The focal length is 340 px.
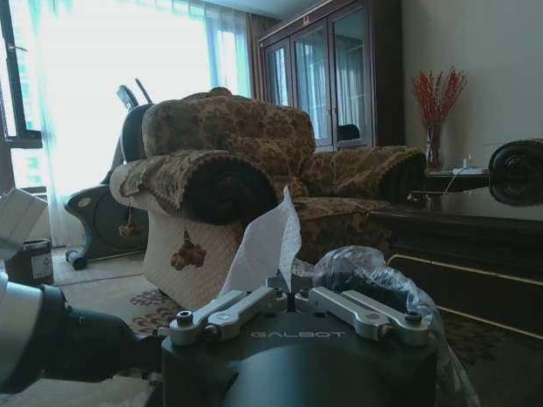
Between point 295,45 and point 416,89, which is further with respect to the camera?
point 295,45

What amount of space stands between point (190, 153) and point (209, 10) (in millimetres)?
3277

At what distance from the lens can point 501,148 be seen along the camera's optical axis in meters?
1.62

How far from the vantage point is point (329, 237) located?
3.857ft

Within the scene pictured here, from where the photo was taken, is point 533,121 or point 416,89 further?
point 416,89

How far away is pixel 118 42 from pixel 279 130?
2.23m

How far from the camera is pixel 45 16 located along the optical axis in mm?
2780

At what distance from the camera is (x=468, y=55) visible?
2483 millimetres

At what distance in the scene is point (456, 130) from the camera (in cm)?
260.4

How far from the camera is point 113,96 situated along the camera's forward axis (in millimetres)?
3129

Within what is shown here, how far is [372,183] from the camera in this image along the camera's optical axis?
1.45 meters

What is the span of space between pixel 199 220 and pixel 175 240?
41.6 centimetres

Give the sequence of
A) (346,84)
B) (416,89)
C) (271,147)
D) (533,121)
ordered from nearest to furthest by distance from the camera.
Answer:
(271,147), (533,121), (416,89), (346,84)

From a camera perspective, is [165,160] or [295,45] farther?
[295,45]

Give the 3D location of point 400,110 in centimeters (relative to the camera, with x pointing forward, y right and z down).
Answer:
(289.3, 109.4, -79.3)

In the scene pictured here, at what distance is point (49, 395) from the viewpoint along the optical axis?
957 mm

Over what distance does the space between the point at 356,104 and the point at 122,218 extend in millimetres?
2094

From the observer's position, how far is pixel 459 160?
8.497ft

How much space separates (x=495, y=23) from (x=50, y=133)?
3491mm

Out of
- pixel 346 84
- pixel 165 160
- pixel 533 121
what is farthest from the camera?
pixel 346 84

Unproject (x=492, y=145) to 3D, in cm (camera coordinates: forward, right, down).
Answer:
(241.6, 156.9, -41.6)

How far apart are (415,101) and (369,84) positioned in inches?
17.67

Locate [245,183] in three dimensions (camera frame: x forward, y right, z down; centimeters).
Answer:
(100.9, -7.7, -5.9)
